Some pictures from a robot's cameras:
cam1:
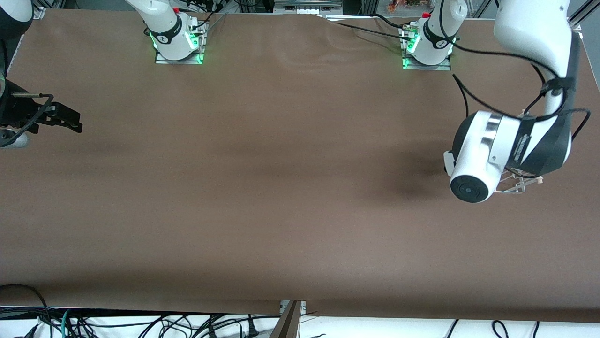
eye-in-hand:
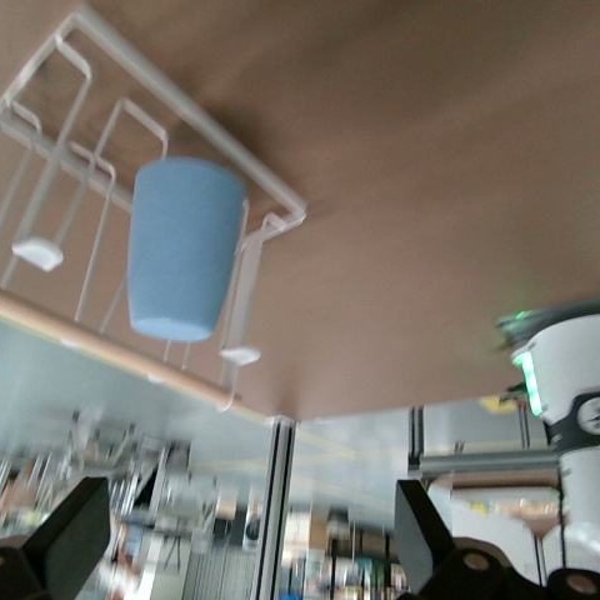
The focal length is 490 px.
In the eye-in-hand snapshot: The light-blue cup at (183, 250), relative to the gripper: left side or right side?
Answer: The light-blue cup at (183, 250)? left.
